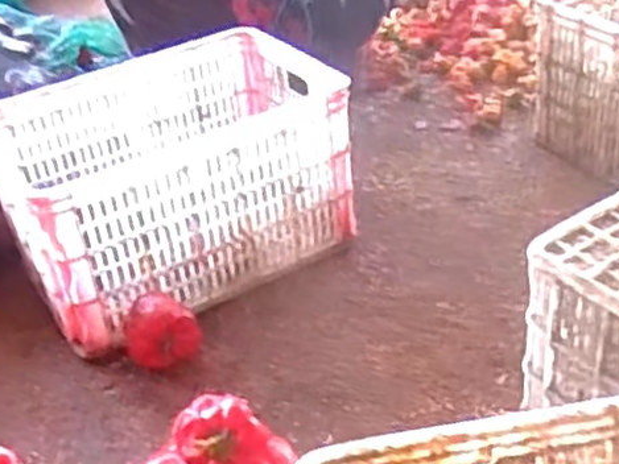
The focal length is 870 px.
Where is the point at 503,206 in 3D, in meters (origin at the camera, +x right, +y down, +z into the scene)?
(0.340, -0.045, 1.519)

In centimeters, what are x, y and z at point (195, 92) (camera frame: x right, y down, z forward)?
(-20.8, -25.5, 158.8)

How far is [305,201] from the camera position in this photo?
139.0 centimetres

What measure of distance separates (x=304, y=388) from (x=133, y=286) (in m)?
0.298

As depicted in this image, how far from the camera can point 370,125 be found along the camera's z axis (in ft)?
6.496

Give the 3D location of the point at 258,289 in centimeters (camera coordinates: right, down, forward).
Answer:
(-8.3, 9.2, 139.7)

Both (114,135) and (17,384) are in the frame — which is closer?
(17,384)

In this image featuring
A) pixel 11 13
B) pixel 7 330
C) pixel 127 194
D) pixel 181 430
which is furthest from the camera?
pixel 11 13

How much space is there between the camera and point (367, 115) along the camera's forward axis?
6.535ft

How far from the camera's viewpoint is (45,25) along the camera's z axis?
2432 mm

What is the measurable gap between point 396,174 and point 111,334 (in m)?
0.642

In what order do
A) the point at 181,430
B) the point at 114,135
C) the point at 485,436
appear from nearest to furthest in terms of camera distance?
the point at 485,436
the point at 181,430
the point at 114,135

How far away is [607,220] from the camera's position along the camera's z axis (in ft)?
3.199

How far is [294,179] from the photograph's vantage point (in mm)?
1364

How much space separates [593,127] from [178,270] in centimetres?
78.2

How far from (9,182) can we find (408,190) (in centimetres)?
70.0

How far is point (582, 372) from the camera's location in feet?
3.060

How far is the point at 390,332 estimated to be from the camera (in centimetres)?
126.5

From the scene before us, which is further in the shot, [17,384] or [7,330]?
[7,330]

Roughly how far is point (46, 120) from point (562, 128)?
36.75 inches

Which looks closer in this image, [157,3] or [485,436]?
[485,436]

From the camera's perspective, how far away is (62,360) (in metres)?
1.288

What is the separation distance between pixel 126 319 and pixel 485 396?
53.0cm
